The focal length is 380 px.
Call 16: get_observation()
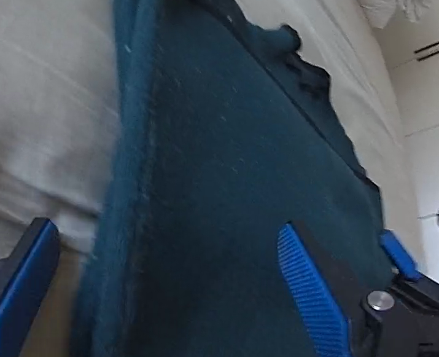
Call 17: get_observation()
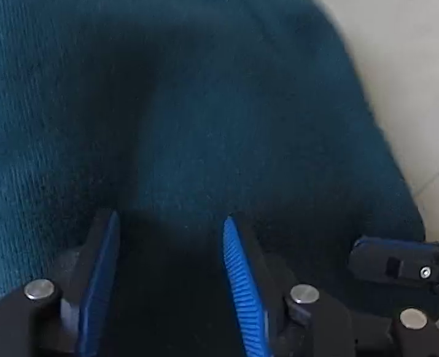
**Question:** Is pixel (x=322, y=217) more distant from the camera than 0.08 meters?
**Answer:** Yes.

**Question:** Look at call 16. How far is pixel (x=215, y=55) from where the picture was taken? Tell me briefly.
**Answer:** From the lens, pixel (x=215, y=55) is about 0.209 meters away.

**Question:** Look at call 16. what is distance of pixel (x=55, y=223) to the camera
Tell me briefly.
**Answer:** Measured from the camera, pixel (x=55, y=223) is 0.114 meters away.

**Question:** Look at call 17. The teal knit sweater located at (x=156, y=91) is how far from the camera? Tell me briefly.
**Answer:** The teal knit sweater located at (x=156, y=91) appears at a camera distance of 0.147 meters.

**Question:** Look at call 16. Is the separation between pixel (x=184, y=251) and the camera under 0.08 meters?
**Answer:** No.

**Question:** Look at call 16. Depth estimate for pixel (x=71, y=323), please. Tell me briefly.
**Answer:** The distance between the lens and pixel (x=71, y=323) is 0.111 meters.

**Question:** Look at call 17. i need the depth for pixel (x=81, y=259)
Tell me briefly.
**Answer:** In camera coordinates, pixel (x=81, y=259) has a depth of 0.086 meters.

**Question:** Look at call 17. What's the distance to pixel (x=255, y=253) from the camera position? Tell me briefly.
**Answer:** In camera coordinates, pixel (x=255, y=253) has a depth of 0.099 meters.

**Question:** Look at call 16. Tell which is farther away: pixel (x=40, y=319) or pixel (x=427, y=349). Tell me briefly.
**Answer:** Of pixel (x=40, y=319) and pixel (x=427, y=349), the one farther from the camera is pixel (x=40, y=319).

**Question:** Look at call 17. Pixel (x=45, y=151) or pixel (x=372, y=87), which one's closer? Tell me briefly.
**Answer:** Depth-wise, of pixel (x=372, y=87) and pixel (x=45, y=151), the nearer is pixel (x=45, y=151).

